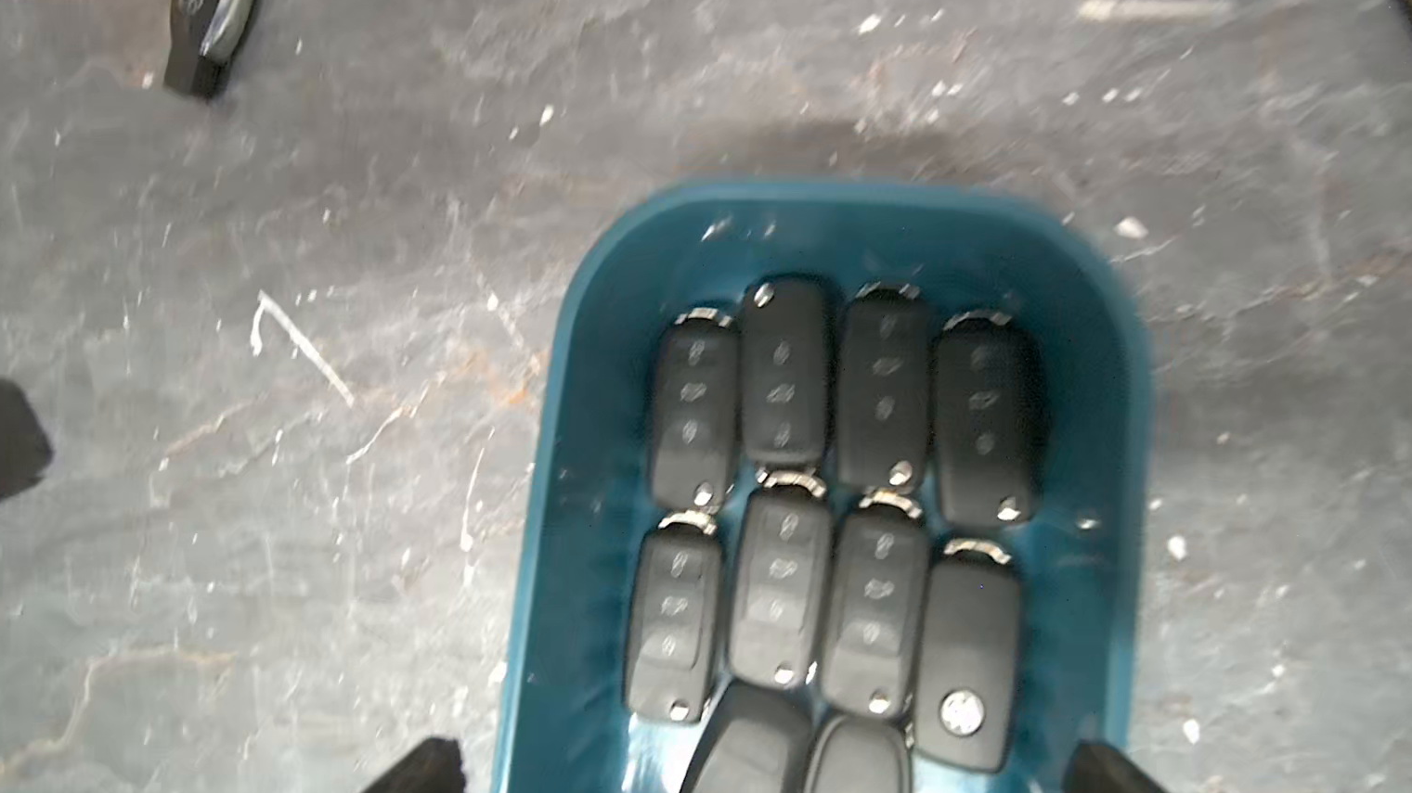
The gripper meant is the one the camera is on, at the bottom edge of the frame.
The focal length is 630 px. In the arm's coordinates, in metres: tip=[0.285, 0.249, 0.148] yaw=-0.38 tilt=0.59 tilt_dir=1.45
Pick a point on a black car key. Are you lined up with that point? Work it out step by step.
Black car key: pixel (965, 698)
Going straight down, the gripper lands at: (838, 609)
Offset right in the picture ≈ 0.041 m
Offset up in the picture ≈ -0.025 m
Picture right, in the arm's axes = (cos(yaw), sin(yaw)) = (cos(-0.38), sin(-0.38)) = (0.929, -0.371)
Picture up, in the arm's axes = (-sin(yaw), cos(yaw)) = (0.371, 0.929)
Move = offset right · picture right + offset up · picture up = 0.041 · (0.929, -0.371) + (-0.025) · (0.371, 0.929) = (0.029, -0.038) m
New position = tip + move = (0.285, 0.249) + (0.029, -0.038) = (0.314, 0.211) m
Distance to move = √(0.029² + (-0.038)²) = 0.048 m
Lined up (within 0.02 m)? 0.048 ≥ 0.02, so no
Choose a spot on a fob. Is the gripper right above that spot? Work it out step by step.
Fob: pixel (884, 358)
Going straight down, the gripper lands at: (838, 609)
Offset right in the picture ≈ 0.017 m
Offset up in the picture ≈ 0.080 m
Picture right, in the arm's axes = (cos(yaw), sin(yaw)) = (cos(-0.38), sin(-0.38)) = (0.929, -0.371)
Picture up, in the arm's axes = (-sin(yaw), cos(yaw)) = (0.371, 0.929)
Move = offset right · picture right + offset up · picture up = 0.017 · (0.929, -0.371) + 0.080 · (0.371, 0.929) = (0.045, 0.068) m
New position = tip + move = (0.285, 0.249) + (0.045, 0.068) = (0.330, 0.317) m
Distance to move = √(0.045² + 0.068²) = 0.082 m
Lined up (within 0.02 m)? 0.082 ≥ 0.02, so no
